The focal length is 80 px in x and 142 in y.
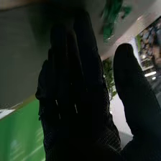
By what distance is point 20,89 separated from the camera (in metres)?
0.22

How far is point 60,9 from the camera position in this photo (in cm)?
10.0

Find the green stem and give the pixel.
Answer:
(112,18)
